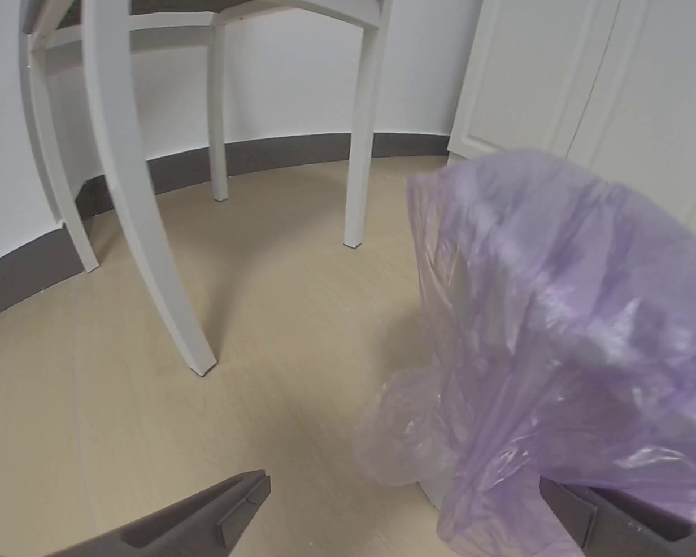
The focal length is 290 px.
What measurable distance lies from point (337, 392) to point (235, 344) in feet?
0.465

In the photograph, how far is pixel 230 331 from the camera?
14.31 inches

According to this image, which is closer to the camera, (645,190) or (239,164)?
(645,190)

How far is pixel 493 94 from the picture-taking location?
0.744m

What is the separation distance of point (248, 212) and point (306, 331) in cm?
37.9

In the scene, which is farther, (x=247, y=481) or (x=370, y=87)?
(x=370, y=87)

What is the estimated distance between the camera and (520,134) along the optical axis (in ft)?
2.346

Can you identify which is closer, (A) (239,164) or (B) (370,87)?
(B) (370,87)

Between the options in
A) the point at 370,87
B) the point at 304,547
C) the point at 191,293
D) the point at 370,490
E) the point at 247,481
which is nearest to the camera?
the point at 247,481

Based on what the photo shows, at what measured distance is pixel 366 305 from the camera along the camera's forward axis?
1.364 feet

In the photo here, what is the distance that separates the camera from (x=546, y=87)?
60.6 cm

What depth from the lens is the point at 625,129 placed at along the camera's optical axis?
0.471 m

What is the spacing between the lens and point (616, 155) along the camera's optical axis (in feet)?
1.665

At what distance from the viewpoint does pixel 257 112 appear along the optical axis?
77.1 cm

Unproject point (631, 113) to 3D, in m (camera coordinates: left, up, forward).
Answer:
(-0.619, 0.424, 0.445)

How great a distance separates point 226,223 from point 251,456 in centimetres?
47.8

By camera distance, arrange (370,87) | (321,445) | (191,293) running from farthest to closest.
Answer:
(191,293) → (370,87) → (321,445)

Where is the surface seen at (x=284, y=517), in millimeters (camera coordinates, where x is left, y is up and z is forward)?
(62, -195, 195)

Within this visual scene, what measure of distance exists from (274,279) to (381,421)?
0.274 metres

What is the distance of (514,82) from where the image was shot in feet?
2.221

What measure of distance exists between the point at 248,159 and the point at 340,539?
0.891 meters

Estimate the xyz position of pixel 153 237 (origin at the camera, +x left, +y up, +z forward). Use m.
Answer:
(0.154, 0.036, 0.217)

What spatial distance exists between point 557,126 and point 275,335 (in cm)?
82.8
